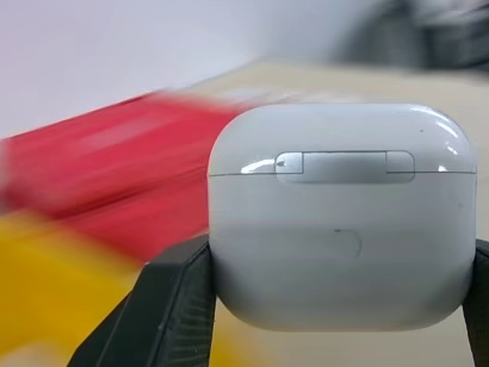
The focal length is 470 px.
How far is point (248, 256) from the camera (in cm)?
8.6
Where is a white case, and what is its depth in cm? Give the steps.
Position in the image: (341, 215)
Edges: (209, 218), (475, 218)
Span in pixels = 475 - 209 = 266 px
Real span ≈ 5.0 cm
Depth = focal length × real span / span in pixels = 470 × 5.0 / 266 = 8.8 cm
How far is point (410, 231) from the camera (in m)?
0.082
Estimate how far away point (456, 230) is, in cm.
8.4
